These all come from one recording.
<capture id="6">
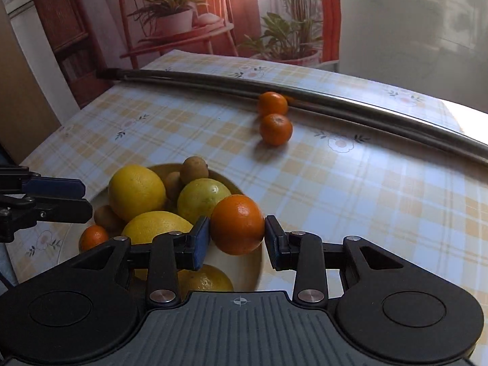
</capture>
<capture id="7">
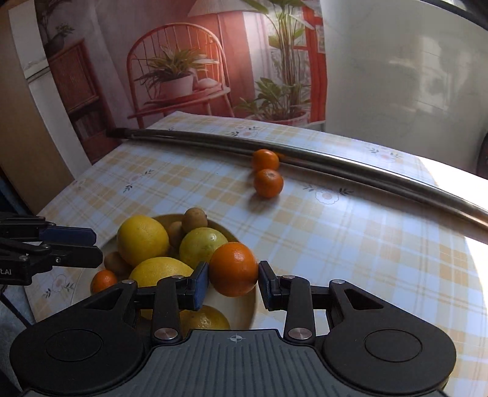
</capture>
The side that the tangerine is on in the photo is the left.
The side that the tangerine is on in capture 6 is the left.
